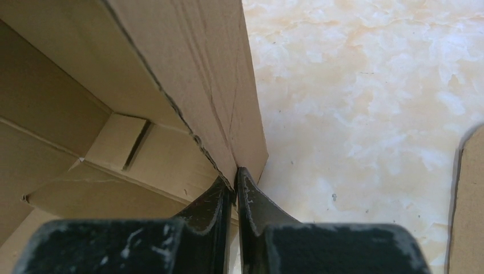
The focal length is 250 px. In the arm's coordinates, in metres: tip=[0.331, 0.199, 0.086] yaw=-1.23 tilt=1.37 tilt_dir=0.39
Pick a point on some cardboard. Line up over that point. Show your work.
Cardboard: pixel (471, 249)
Going straight down, the gripper lands at: (235, 172)
Gap right in the image: about 0.149 m
Gap up in the image: about -0.039 m
Image right, in the arm's axes = (cos(yaw), sin(yaw)) = (cos(-1.23), sin(-1.23)) = (0.334, -0.942)
Image up, in the arm's axes = (-sin(yaw), cos(yaw)) = (0.942, 0.334)
Move = gap right * image right + gap up * image up = 0.149 * (0.334, -0.942) + (-0.039) * (0.942, 0.334) = (0.013, -0.153) m
Goal = tip + move = (0.331, 0.199) + (0.013, -0.153) = (0.344, 0.046) m
Distance to move = sqrt(0.013^2 + (-0.153)^2) = 0.154 m
Lined up before the move (within 0.02 m)? 0.154 >= 0.02, so no
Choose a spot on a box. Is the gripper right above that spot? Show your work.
Box: pixel (130, 112)
Going straight down, the gripper lands at: (235, 172)
Gap right in the image: about -0.121 m
Gap up in the image: about 0.090 m
Image right, in the arm's axes = (cos(yaw), sin(yaw)) = (cos(-1.23), sin(-1.23)) = (0.334, -0.942)
Image up, in the arm's axes = (-sin(yaw), cos(yaw)) = (0.942, 0.334)
Move = gap right * image right + gap up * image up = -0.121 * (0.334, -0.942) + 0.090 * (0.942, 0.334) = (0.044, 0.144) m
Goal = tip + move = (0.331, 0.199) + (0.044, 0.144) = (0.375, 0.343) m
Distance to move = sqrt(0.044^2 + 0.144^2) = 0.151 m
Lined up (within 0.02 m)? 0.151 >= 0.02, so no
